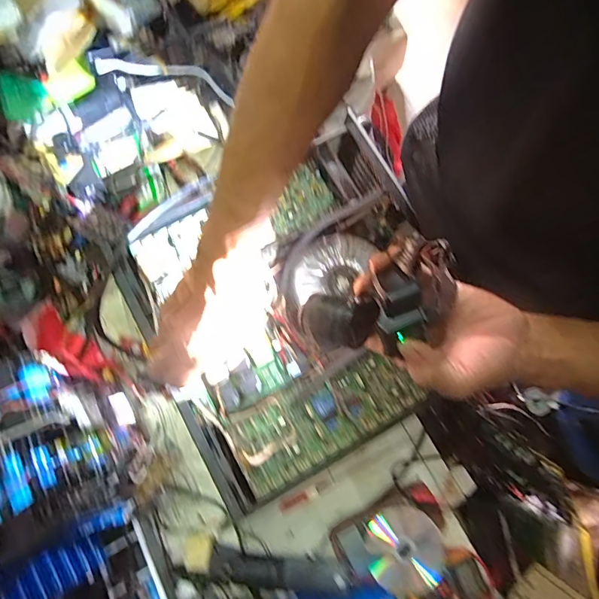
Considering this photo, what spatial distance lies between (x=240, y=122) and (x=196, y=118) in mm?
513

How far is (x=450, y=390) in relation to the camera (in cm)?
33.0

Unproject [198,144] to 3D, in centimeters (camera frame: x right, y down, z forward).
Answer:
(-18.9, -29.0, 78.3)

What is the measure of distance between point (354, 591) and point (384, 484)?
150mm

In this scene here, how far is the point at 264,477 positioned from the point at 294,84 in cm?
49.0

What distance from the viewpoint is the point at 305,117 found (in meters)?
0.34

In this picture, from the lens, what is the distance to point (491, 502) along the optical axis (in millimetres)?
931

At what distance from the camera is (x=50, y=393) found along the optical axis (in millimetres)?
431

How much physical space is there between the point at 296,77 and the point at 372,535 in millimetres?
627

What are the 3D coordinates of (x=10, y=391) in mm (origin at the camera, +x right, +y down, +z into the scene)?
(-283, 90, 412)

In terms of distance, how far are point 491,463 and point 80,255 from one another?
3.430ft

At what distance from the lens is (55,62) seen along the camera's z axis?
2.244 feet

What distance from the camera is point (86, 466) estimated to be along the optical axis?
49.9 cm

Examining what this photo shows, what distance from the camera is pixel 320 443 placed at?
58.7 cm

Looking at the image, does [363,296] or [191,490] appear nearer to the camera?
[363,296]

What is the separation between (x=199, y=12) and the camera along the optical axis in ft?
2.60

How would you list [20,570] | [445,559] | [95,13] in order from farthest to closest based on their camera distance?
[95,13], [445,559], [20,570]

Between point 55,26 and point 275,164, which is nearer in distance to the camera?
point 275,164

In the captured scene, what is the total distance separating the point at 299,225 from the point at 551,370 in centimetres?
41.3

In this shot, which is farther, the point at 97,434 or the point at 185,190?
the point at 185,190

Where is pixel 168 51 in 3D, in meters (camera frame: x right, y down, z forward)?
(-0.241, -0.458, 0.776)

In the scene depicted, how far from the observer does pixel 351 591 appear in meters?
0.59

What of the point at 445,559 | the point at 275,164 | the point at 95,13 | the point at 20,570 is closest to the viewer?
the point at 275,164
